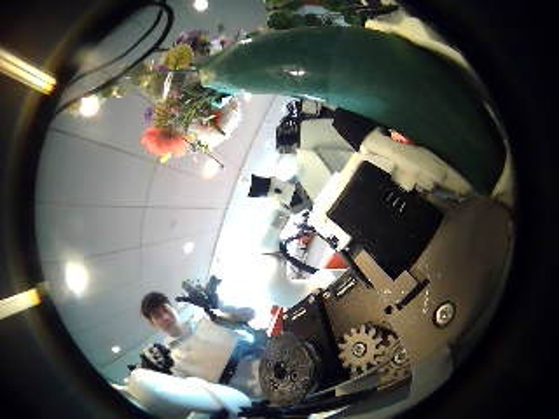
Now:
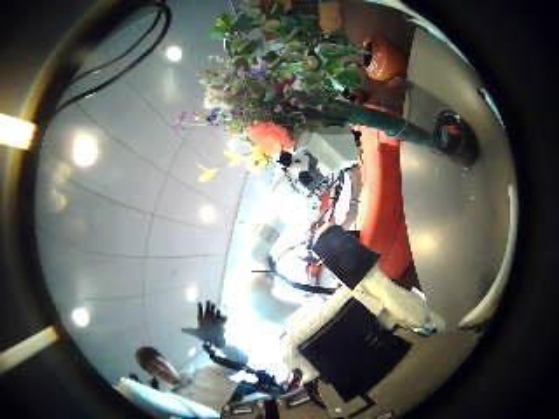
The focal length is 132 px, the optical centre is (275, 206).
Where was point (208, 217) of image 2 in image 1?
[211, 170]
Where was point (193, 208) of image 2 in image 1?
[195, 160]
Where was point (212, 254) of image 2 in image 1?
[212, 207]
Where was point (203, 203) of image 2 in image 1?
[207, 157]
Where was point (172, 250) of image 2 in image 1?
[172, 201]
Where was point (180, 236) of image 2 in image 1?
[182, 187]
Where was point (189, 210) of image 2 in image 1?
[194, 161]
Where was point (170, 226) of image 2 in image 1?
[172, 176]
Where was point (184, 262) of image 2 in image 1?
[183, 214]
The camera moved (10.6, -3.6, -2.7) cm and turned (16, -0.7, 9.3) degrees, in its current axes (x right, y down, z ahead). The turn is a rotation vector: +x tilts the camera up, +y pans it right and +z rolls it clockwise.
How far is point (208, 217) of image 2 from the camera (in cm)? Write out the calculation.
Same point in image 1: (211, 170)
Lens distortion: small
Without the rotation = (211, 170) rotated by (-16, 0.7, -9.3) degrees = (213, 218)
Disparity in x = 213 - 208 = 5 px, too small to triangulate
Depth ≈ 226.8 cm
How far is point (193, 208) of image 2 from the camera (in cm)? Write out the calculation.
Same point in image 1: (195, 160)
Lens distortion: too large to triangulate
Depth ≈ 189.0 cm
